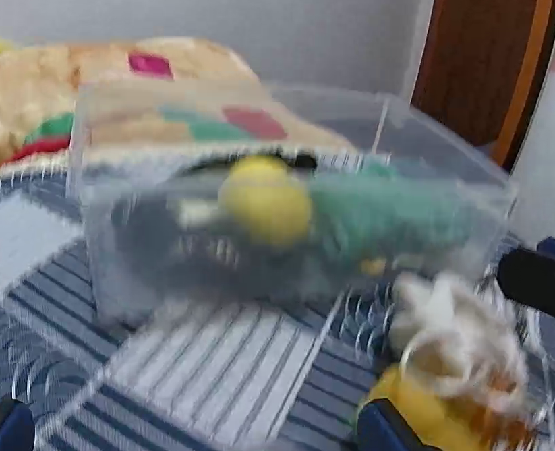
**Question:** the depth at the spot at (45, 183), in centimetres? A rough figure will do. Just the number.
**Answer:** 27

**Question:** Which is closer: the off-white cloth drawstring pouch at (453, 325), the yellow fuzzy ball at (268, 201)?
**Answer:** off-white cloth drawstring pouch

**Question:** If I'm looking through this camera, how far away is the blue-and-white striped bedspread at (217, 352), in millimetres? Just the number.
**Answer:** 178

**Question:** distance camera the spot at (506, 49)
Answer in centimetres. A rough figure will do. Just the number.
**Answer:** 168

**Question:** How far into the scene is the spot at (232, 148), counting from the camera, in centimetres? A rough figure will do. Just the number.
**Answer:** 37

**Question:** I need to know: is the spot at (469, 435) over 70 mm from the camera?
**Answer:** Yes.

